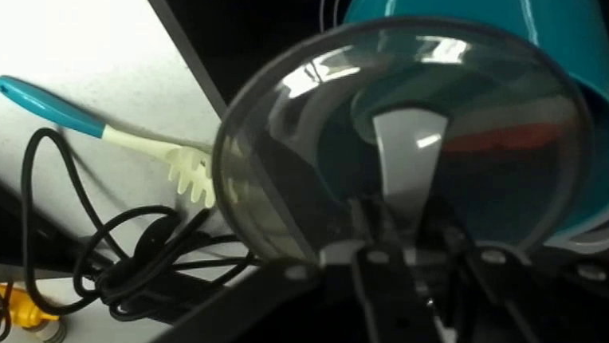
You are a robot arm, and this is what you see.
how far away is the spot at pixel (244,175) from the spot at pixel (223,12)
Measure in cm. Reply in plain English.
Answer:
The spot at pixel (244,175) lies at a distance from the spot at pixel (223,12) of about 13.3 centimeters.
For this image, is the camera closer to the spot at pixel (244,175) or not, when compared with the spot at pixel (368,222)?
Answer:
No
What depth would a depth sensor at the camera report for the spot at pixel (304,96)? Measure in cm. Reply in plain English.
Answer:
The scene depth at the spot at pixel (304,96) is 15.8 centimeters.
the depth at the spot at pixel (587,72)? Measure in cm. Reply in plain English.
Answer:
The spot at pixel (587,72) sits 18.4 centimeters from the camera.
